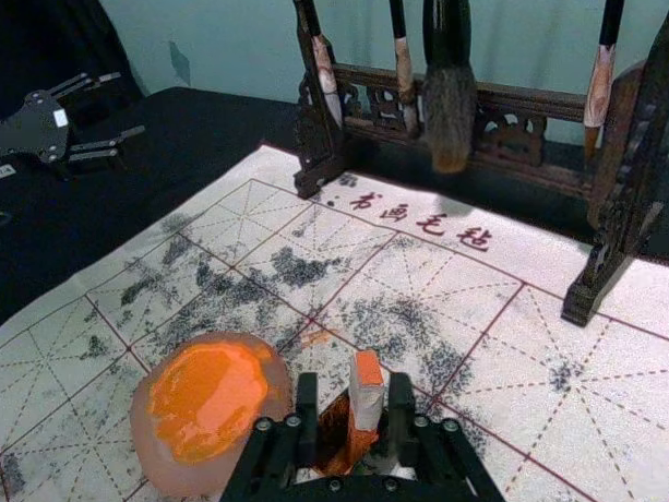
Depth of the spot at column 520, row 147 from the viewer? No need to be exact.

~26 cm

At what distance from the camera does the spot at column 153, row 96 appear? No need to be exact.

~79 cm

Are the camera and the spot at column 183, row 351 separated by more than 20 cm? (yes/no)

yes

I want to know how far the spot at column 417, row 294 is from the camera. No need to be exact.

~28 cm

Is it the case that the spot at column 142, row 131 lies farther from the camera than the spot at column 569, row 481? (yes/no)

yes

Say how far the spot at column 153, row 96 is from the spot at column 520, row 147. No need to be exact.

~72 cm

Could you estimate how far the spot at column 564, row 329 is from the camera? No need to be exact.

~24 cm

